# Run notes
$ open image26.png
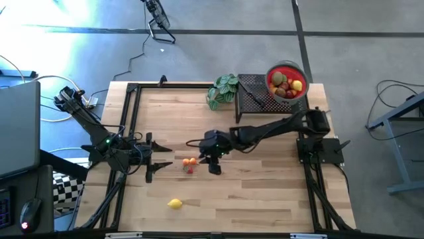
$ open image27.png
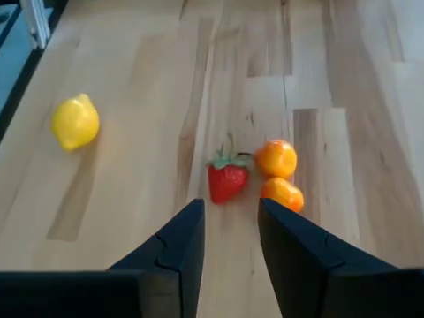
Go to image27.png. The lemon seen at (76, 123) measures 1.8 inches across.
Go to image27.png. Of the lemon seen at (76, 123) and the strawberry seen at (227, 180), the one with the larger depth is the lemon.
